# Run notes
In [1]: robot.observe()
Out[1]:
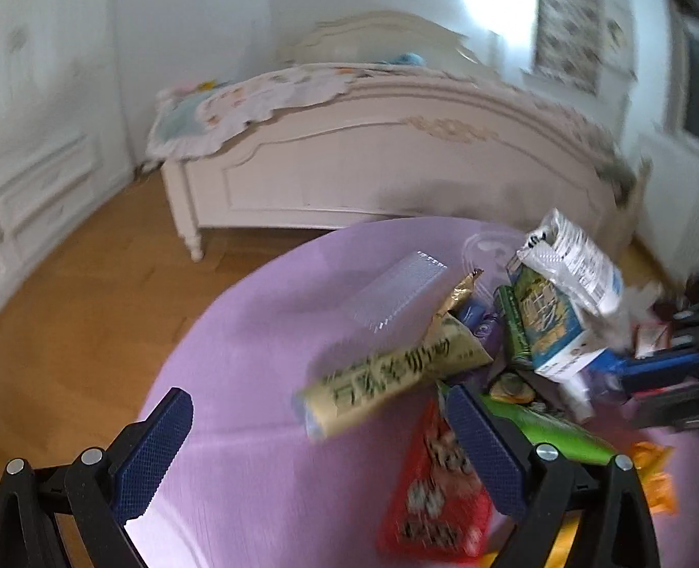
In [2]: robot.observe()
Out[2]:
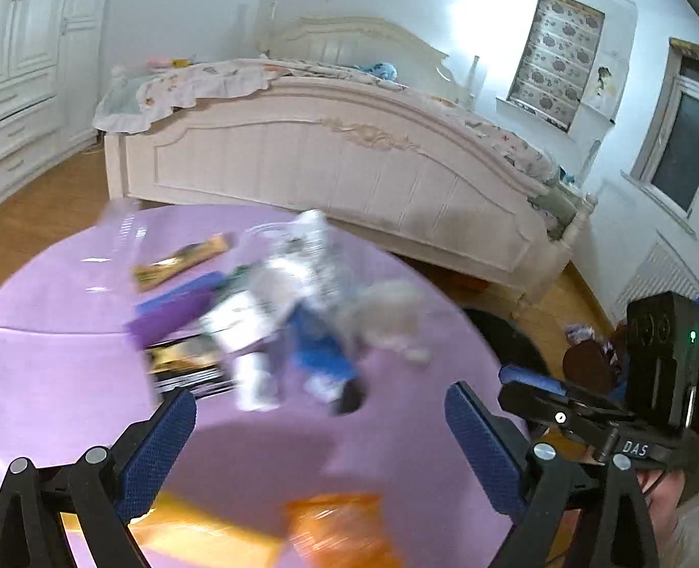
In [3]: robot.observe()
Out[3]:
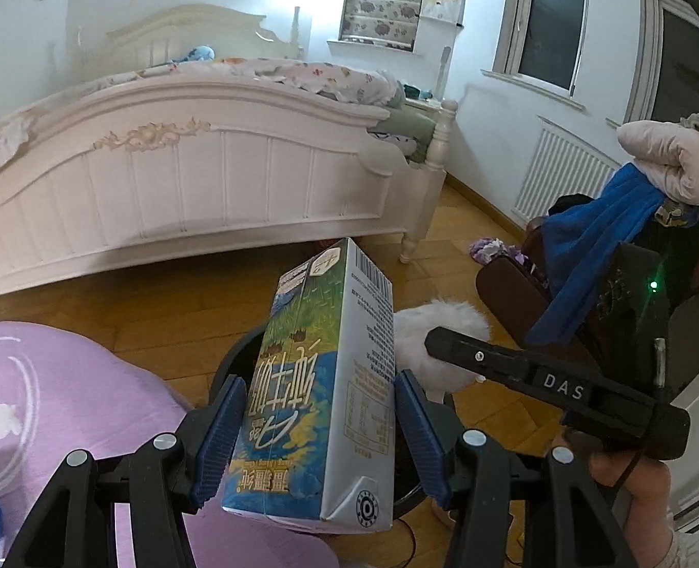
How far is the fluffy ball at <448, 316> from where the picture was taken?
7.8 inches.
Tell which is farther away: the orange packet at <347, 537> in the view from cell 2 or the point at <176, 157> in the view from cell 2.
The point at <176, 157> in the view from cell 2.
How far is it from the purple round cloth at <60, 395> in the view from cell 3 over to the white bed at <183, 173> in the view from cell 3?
29.6 inches.
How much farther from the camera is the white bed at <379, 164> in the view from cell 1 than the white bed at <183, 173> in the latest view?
9.0 inches.
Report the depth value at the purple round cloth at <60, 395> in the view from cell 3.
5.8 inches.
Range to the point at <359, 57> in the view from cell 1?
90.5 inches.
